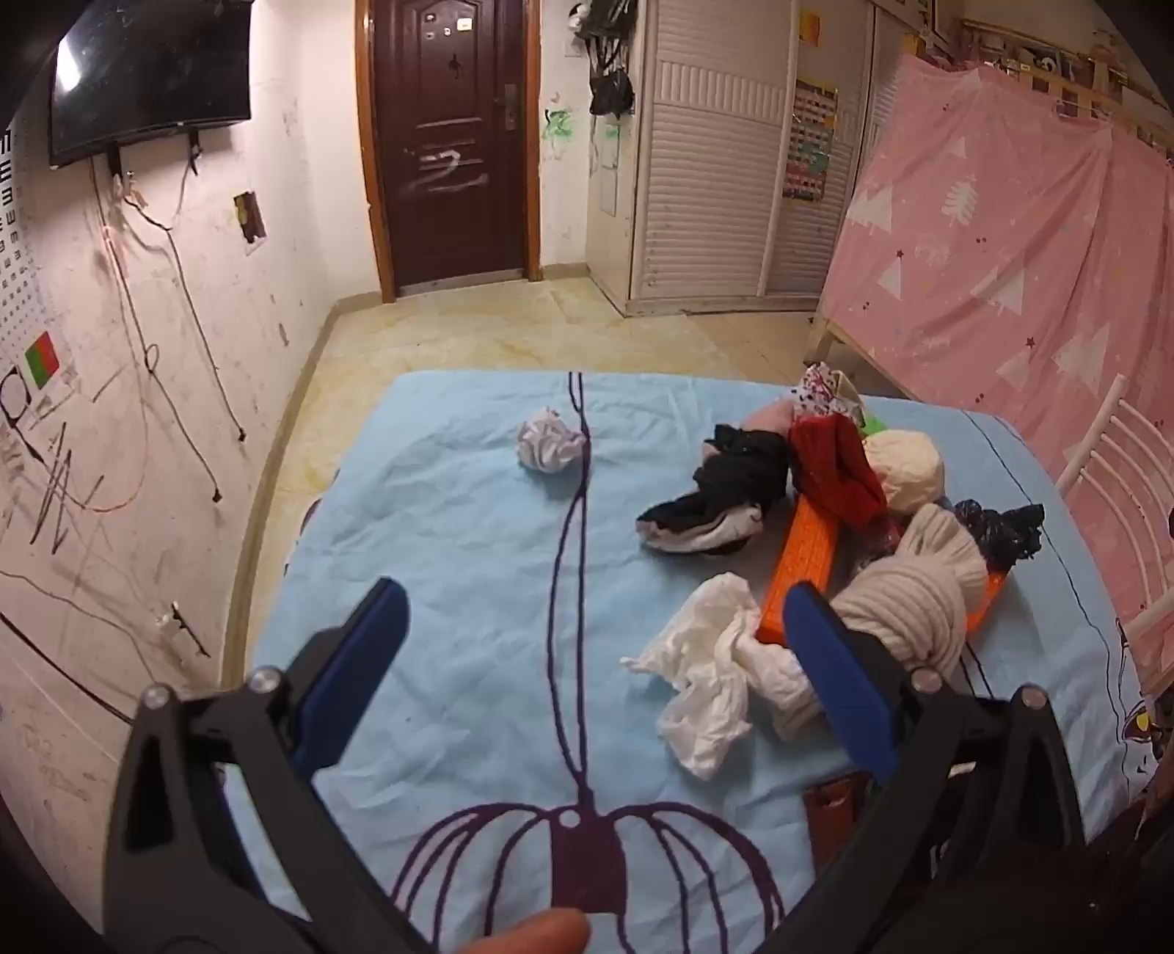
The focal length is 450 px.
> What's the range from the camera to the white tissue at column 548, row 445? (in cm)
approx. 23.5 cm
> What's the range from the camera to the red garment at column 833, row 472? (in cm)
approx. 18.0 cm
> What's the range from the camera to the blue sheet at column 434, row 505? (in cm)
approx. 22.7 cm
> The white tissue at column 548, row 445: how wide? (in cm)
approx. 3.2 cm
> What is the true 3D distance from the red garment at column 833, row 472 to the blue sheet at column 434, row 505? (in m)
approx. 0.196 m
